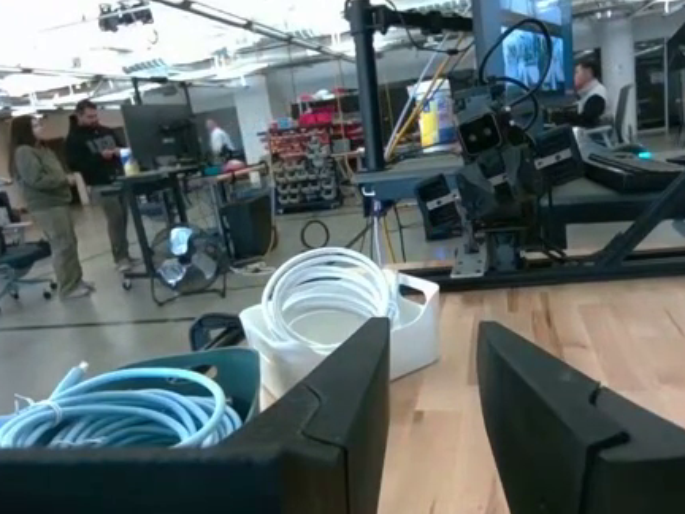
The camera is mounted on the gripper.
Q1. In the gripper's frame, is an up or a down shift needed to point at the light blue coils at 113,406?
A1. Go down.

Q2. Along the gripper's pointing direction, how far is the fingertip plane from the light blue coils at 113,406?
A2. About 23.2 centimetres along the axis.

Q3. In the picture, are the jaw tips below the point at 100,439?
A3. No.

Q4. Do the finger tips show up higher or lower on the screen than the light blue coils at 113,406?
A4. In the image, the finger tips appear higher than the light blue coils at 113,406.

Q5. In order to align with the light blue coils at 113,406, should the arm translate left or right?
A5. Going by the photo, left.

